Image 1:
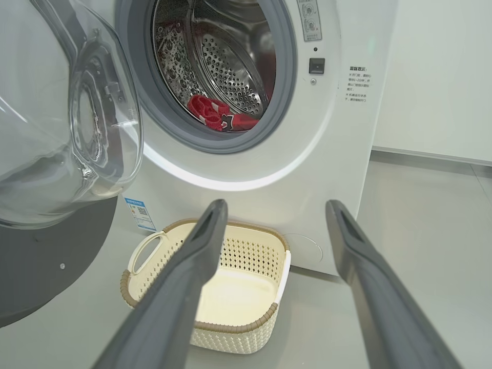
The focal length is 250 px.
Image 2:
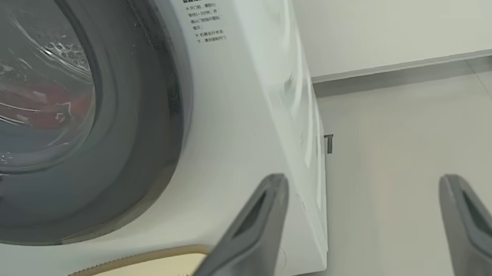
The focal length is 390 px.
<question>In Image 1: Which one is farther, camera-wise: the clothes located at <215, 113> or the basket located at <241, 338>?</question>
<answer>the clothes</answer>
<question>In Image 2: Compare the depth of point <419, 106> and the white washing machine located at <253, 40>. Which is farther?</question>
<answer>point <419, 106></answer>
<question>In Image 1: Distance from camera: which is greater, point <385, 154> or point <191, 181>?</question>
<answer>point <385, 154></answer>
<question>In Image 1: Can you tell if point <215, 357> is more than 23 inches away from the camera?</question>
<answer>nope</answer>
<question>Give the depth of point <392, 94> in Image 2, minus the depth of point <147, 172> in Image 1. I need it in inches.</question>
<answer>16.2 inches</answer>
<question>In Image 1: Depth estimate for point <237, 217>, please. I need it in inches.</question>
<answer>about 20.8 inches</answer>
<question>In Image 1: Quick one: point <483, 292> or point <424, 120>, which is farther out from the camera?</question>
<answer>point <424, 120></answer>
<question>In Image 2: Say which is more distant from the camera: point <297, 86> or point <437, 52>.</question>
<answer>point <437, 52></answer>
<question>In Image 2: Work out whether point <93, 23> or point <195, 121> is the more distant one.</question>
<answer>point <195, 121></answer>
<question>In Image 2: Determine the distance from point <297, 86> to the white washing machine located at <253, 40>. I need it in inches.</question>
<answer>about 8.6 inches</answer>
